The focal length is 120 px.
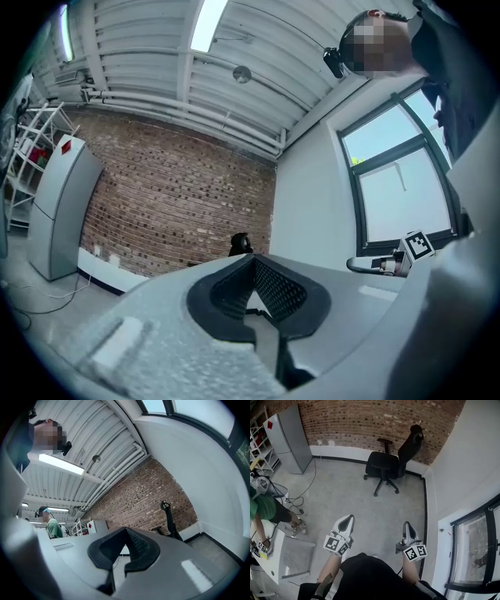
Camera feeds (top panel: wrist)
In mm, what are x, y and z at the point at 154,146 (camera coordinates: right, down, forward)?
(-1328, -670, 1274)

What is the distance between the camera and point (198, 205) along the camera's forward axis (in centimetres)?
135.7

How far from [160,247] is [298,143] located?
232.8 centimetres

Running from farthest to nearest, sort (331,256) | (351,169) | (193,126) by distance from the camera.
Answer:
(193,126) > (351,169) > (331,256)

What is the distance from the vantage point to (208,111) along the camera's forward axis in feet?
4.426

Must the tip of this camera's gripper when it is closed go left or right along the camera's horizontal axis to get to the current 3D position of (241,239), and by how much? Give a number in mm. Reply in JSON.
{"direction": "left", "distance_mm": 99}

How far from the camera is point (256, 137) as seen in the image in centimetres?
168.7

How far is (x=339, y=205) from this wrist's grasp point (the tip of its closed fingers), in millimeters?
1097

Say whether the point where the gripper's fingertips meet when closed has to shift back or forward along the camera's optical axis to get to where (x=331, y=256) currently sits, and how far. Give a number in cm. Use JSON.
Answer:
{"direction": "forward", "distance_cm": 70.8}

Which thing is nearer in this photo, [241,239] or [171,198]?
[241,239]

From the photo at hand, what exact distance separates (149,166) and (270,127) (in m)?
1.918

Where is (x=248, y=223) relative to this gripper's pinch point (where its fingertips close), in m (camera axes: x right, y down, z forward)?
(-0.057, 0.334, 1.467)

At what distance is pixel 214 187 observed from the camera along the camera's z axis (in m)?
1.513

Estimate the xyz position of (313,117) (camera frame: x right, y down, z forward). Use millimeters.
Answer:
(842, -1060, 1325)

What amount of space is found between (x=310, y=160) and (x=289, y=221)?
841 mm

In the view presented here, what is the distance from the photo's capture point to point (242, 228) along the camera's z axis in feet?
5.002

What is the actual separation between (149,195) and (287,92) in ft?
7.104

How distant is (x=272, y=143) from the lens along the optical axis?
5.489 feet

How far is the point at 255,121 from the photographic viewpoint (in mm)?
1782

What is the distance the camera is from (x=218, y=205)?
1473mm

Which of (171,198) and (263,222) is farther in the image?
(263,222)

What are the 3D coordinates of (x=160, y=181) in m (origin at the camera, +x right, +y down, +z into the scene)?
(-1.115, -0.168, 1.218)

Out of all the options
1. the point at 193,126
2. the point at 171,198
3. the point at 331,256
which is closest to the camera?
the point at 331,256

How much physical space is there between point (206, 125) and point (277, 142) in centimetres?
108.1

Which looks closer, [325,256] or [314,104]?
[325,256]

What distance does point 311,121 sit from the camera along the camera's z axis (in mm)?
1382

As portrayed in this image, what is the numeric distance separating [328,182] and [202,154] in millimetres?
1623
